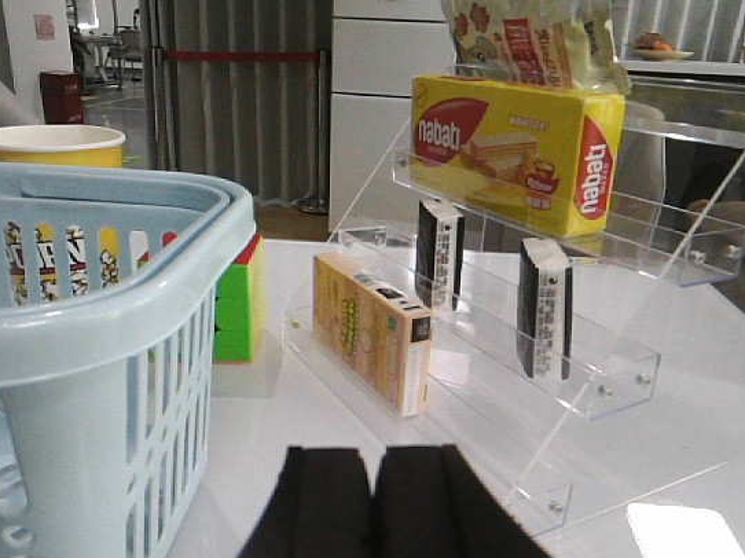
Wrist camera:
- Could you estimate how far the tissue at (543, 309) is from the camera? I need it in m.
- It's roughly 0.39 meters from the lens.
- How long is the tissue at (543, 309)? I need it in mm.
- close to 83 millimeters
